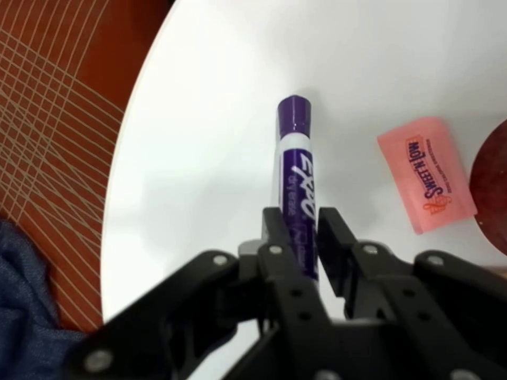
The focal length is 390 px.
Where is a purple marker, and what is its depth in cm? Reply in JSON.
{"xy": [294, 183], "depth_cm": 17.8}
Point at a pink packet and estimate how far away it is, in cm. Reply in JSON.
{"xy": [416, 145], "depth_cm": 21.9}
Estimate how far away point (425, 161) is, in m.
0.218
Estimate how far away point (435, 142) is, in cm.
21.8
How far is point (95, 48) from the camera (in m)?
0.494
